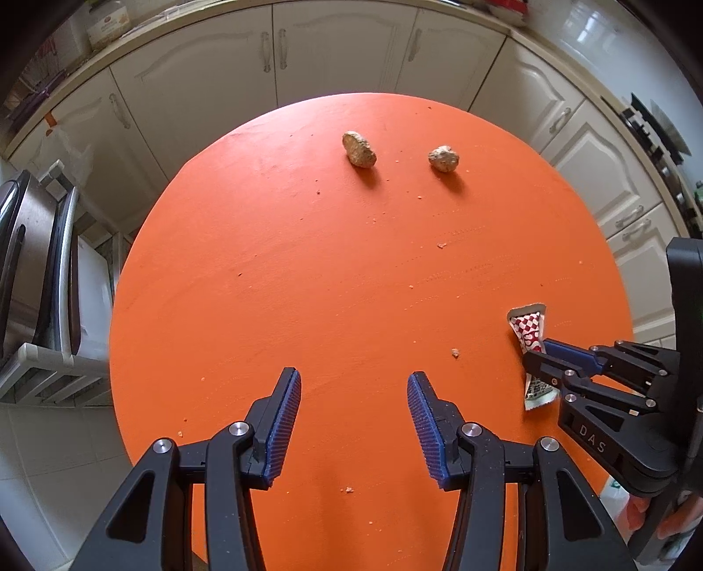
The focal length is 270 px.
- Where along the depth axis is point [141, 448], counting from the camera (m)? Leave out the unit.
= 0.129
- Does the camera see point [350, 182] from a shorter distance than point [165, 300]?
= No
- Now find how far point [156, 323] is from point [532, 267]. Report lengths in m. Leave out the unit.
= 0.320
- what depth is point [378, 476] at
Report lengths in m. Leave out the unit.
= 0.146
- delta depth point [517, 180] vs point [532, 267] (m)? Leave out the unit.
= 0.036
